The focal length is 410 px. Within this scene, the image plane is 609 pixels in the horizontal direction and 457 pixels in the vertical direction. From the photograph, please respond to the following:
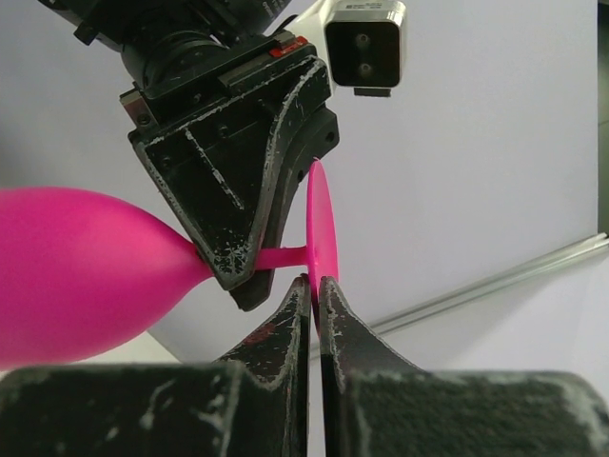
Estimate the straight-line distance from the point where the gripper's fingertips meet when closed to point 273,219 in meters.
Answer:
0.05

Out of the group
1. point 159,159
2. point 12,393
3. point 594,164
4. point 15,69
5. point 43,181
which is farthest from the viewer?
point 594,164

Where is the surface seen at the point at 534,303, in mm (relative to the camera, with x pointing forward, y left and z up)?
(834, -485, -158)

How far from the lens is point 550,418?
3.1 centimetres

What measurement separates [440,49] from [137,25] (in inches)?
19.27

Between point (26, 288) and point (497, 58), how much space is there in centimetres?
68.4

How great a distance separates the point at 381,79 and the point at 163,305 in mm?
167

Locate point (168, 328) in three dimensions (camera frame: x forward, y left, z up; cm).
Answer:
(89.8, 28.9, -21.6)

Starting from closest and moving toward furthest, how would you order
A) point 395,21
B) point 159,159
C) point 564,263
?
point 159,159 → point 395,21 → point 564,263

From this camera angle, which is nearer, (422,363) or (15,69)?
(15,69)

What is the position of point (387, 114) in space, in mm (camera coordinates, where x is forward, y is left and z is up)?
(662, -136, 184)

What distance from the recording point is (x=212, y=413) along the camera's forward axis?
32 mm

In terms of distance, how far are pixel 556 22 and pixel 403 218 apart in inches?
15.60

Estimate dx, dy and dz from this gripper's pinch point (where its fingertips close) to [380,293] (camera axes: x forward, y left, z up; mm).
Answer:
(740, -161, -120)

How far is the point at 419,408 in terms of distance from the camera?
32mm

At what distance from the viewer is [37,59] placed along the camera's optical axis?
0.58 metres

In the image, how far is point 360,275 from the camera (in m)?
0.85

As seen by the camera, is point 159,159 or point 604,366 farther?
point 604,366

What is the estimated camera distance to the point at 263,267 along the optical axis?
0.546 ft

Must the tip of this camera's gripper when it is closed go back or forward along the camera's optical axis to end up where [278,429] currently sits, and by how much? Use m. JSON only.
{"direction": "back", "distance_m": 0.098}

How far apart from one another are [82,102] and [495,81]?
2.081ft

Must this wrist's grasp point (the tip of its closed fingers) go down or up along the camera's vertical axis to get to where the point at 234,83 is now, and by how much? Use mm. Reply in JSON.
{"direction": "up", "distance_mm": 87}

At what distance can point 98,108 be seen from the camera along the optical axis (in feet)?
2.05

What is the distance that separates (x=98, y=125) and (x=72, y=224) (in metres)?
0.55

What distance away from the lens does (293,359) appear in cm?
8.0

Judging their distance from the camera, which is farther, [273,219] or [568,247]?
[568,247]

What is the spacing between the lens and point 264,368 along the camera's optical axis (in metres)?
0.07
